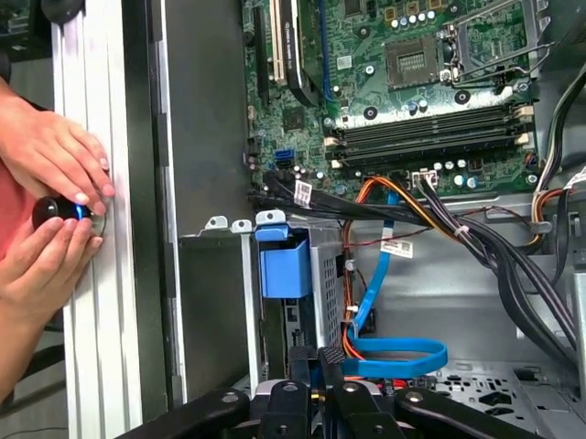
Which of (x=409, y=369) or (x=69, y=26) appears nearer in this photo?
(x=409, y=369)

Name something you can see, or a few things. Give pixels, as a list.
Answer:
- blue cable (396,369)

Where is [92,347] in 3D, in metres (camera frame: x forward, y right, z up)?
(0.457, -0.251, -0.158)

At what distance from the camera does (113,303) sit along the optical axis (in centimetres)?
44.6

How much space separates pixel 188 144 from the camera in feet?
0.780

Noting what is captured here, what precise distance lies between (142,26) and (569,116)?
31.1 centimetres

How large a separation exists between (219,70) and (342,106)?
4.47 inches

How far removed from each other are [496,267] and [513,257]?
11 millimetres

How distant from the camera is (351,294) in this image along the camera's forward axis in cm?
26.9

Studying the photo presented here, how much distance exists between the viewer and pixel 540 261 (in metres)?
0.230

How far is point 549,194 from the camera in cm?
25.7

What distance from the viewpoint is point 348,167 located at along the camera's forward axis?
12.92 inches

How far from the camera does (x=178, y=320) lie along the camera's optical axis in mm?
210

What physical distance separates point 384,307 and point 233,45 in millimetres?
287

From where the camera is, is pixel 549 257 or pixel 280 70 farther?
pixel 280 70

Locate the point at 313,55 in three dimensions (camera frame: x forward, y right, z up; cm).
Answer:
(29.8, 1.9, 13.9)

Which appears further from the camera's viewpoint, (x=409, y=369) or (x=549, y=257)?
(x=549, y=257)

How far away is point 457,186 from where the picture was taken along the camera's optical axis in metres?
0.297
